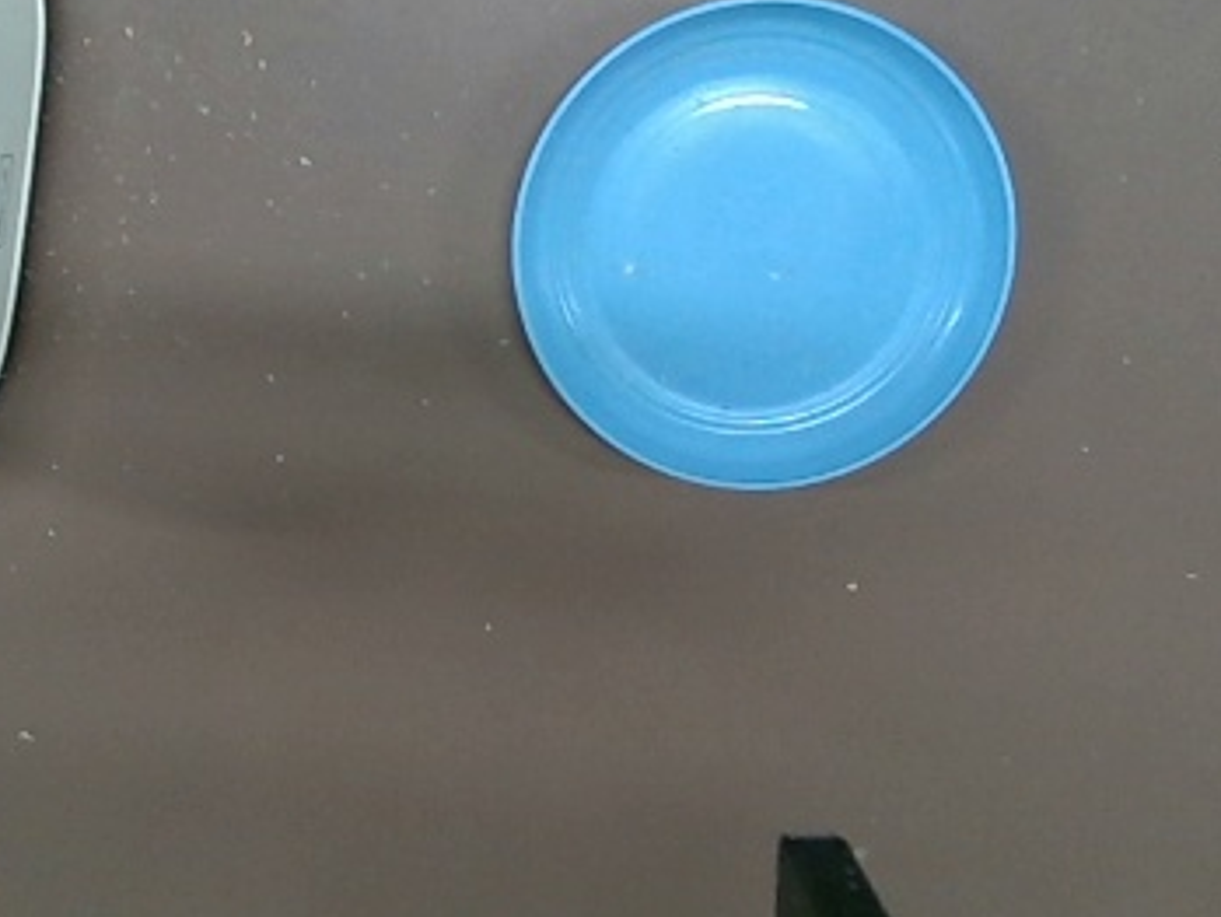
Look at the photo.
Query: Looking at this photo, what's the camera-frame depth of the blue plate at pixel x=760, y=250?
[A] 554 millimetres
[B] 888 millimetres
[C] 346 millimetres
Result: [A] 554 millimetres
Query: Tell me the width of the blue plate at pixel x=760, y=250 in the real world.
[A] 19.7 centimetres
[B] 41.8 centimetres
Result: [A] 19.7 centimetres
